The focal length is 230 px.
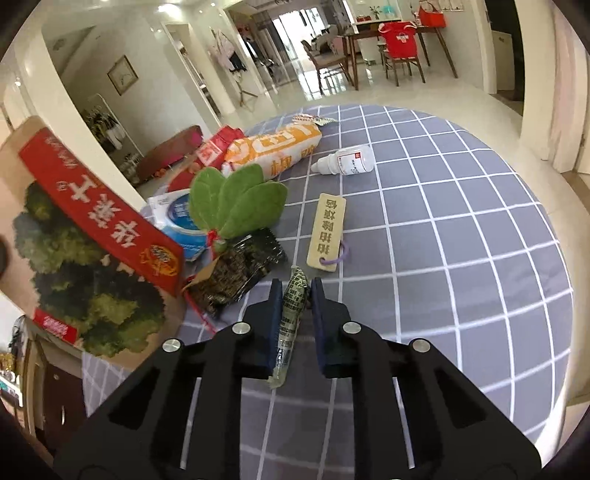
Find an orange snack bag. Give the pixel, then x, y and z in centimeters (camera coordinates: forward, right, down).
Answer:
(277, 147), at (20.6, -1.9, -7.4)

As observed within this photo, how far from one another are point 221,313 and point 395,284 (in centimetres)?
11.8

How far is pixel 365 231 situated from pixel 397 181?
0.057 metres

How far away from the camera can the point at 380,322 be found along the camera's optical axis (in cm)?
11.1

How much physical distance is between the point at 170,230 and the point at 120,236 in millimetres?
118

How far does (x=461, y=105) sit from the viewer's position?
1.432 meters

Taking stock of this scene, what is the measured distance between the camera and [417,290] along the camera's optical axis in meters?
0.114

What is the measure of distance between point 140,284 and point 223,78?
4261 mm

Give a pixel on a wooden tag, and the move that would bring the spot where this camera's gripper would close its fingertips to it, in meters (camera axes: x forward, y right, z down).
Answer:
(326, 232), offset (0.021, 0.019, -0.033)

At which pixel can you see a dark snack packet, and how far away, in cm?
[236, 273], 15.3 cm

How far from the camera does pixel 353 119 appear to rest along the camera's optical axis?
0.890ft

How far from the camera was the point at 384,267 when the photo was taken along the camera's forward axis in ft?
0.431

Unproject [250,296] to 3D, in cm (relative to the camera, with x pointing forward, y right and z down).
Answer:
(15.0, -3.2, 4.8)

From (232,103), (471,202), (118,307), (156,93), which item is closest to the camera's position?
(118,307)

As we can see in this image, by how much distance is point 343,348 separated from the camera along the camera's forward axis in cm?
7.1

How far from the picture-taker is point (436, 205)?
14.4cm

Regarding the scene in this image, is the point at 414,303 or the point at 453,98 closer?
the point at 414,303

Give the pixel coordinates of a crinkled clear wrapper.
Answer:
(291, 325)

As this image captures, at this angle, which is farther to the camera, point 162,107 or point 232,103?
point 232,103

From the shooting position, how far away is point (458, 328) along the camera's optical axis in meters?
0.090

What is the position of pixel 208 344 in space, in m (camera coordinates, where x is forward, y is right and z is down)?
(0.069, -0.031, 0.042)

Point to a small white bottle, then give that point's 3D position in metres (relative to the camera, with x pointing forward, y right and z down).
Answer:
(347, 162), at (0.184, 0.042, -0.054)
